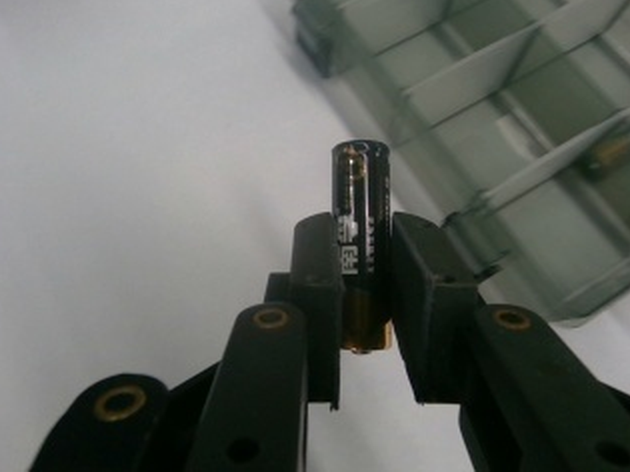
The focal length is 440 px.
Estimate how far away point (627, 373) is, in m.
0.167
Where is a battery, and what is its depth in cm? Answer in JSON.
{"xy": [361, 157], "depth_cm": 10.2}
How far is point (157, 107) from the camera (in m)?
0.212
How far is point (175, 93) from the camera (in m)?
0.214
